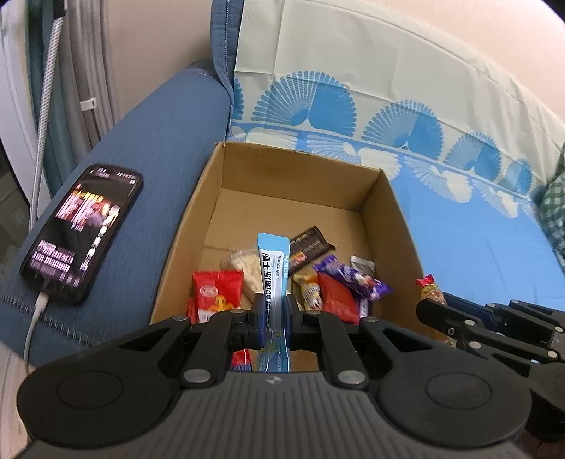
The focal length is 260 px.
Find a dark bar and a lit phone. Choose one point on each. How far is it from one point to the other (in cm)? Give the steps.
Dark bar: pixel (311, 244), depth: about 39.9 cm
Lit phone: pixel (81, 230), depth: about 19.4 cm
Offset across the image: about 23.4 cm
Depth offset = 39.9 - 19.4 = 20.5 cm
Straight-line distance = sqrt(offset across the image^2 + depth offset^2) = sqrt(23.4^2 + 20.5^2) = 31.1 cm
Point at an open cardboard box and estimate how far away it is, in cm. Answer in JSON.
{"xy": [374, 191], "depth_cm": 43.5}
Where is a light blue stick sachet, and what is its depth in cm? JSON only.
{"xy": [270, 275], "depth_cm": 16.3}
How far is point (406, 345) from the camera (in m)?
0.076
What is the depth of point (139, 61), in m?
0.665
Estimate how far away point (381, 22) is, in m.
0.460
